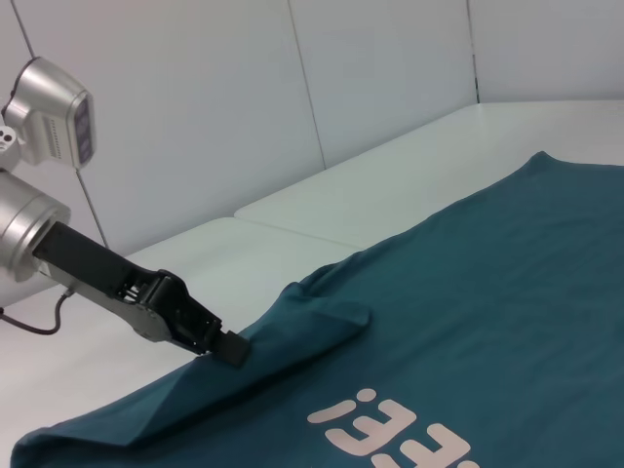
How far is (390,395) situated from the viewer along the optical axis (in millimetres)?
404

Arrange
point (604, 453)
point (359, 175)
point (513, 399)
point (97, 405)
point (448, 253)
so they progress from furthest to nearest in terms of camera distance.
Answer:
1. point (359, 175)
2. point (448, 253)
3. point (97, 405)
4. point (513, 399)
5. point (604, 453)

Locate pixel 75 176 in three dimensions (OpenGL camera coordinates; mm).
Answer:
(-321, 78, -789)

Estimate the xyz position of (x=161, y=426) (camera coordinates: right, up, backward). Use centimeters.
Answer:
(-11.0, -13.5, -42.0)

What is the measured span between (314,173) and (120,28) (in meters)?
0.382

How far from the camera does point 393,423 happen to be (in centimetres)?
37.6

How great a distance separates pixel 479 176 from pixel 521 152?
10.1 cm

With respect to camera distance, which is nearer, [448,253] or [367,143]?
[448,253]

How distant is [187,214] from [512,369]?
0.601 meters

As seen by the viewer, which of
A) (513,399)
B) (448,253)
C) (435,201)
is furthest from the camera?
(435,201)

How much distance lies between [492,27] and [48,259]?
95.4cm

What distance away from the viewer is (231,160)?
914 mm

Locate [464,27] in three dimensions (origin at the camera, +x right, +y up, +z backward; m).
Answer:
(0.278, 0.394, -1.126)

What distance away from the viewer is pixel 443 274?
0.557 meters

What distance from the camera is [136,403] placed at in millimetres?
446

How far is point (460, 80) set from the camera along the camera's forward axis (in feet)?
3.801

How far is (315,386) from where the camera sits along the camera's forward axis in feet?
1.417

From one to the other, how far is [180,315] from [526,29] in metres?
0.892

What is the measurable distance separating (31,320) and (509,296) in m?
0.523

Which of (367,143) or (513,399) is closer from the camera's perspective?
(513,399)

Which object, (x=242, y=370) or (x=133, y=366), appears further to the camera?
(x=133, y=366)

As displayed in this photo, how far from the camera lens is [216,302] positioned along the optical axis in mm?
615

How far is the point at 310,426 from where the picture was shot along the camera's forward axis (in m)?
0.391
